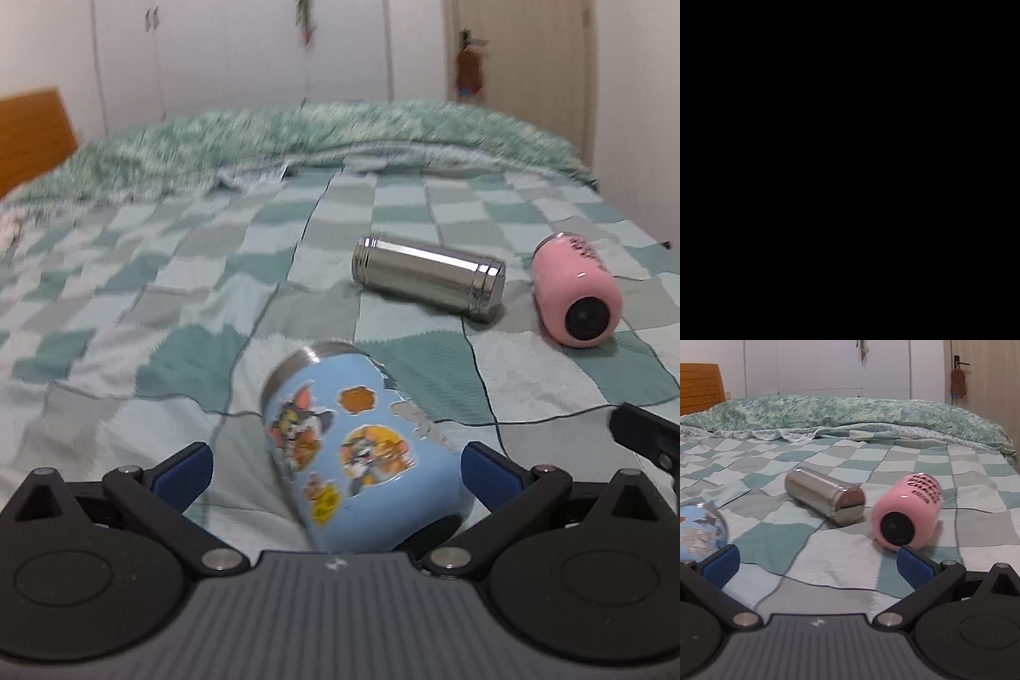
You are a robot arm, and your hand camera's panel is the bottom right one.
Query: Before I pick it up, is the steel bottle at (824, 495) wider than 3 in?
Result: no
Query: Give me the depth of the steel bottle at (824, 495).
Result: approximately 14.5 in
